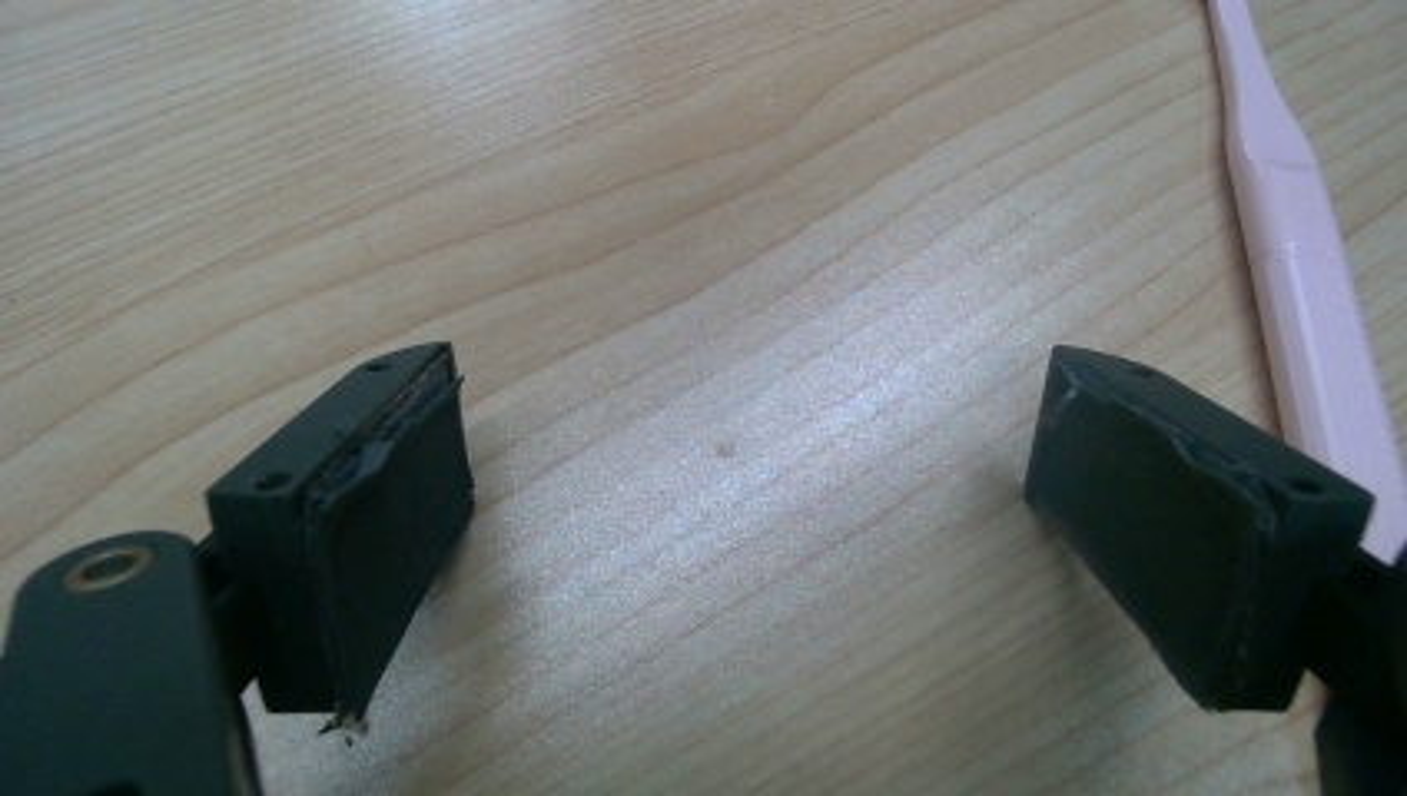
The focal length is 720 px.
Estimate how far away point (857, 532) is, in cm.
10.3
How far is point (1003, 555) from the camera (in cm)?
10.2
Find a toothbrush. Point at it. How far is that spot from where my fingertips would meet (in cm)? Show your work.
Where the fingertips would meet: pixel (767, 411), depth ≈ 11.2 cm
Toothbrush: pixel (1302, 283), depth ≈ 12.0 cm
Ahead = object depth - fingertip depth = 12.0 - 11.2 = 0.8 cm
Right of the fingertips ≈ 9.1 cm
Down from the fingertips ≈ -2.1 cm
Straight-line distance = sqrt(ahead^2 + right^2 + down^2) = sqrt(0.8^2 + 9.1^2 + (-2.1)^2) = 9.4 cm
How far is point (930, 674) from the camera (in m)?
0.096
